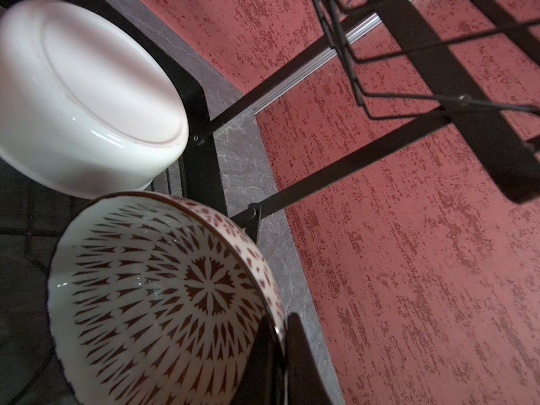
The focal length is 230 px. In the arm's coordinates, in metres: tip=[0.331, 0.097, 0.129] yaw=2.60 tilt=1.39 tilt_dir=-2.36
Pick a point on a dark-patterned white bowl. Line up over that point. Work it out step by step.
Dark-patterned white bowl: at (167, 298)
Where the gripper would land: (165, 357)
Offset right in the image ≈ -0.012 m
Offset up in the image ≈ 0.024 m
Image right, in the arm's axes = (cos(yaw), sin(yaw)) = (cos(2.60), sin(2.60)) = (-0.857, 0.516)
Image up, in the arm's axes = (-sin(yaw), cos(yaw)) = (-0.516, -0.857)
Move = offset right · image right + offset up · image up = -0.012 · (-0.857, 0.516) + 0.024 · (-0.516, -0.857) = (-0.002, -0.027) m
Goal = tip + move = (0.331, 0.097) + (-0.002, -0.027) = (0.329, 0.070) m
Distance to move = √((-0.002)² + (-0.027)²) = 0.027 m
Lined up before the move (within 0.02 m)? 0.027 ≥ 0.02, so no
